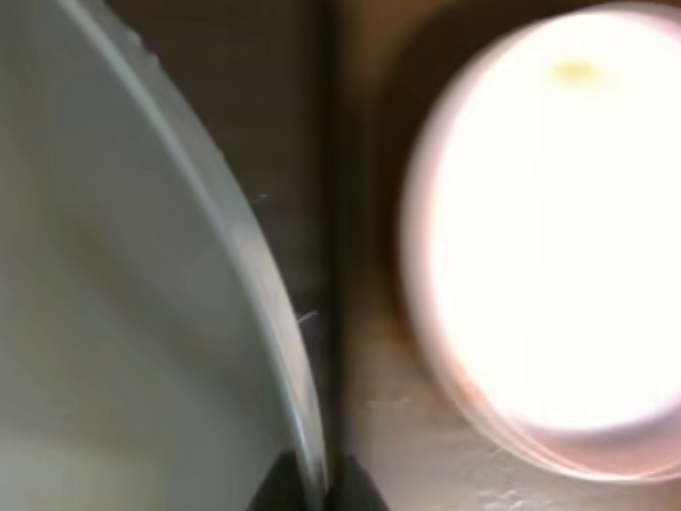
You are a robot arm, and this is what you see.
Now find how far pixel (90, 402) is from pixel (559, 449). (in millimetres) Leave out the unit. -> 205
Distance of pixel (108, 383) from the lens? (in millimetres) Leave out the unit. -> 113
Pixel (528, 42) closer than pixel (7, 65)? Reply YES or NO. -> NO
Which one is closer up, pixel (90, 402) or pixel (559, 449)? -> pixel (90, 402)
